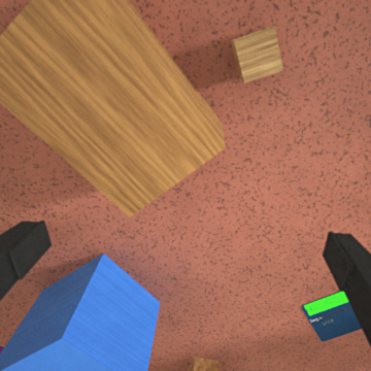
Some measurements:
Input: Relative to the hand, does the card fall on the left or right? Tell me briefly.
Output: Right, that's it.
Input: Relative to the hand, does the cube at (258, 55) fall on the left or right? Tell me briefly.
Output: Right, that's it.
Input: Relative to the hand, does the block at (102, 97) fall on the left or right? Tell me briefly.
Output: Left, that's it.
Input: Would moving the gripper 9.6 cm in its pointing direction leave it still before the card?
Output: nope
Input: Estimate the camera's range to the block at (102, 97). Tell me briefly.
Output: Maybe 10.0 cm.
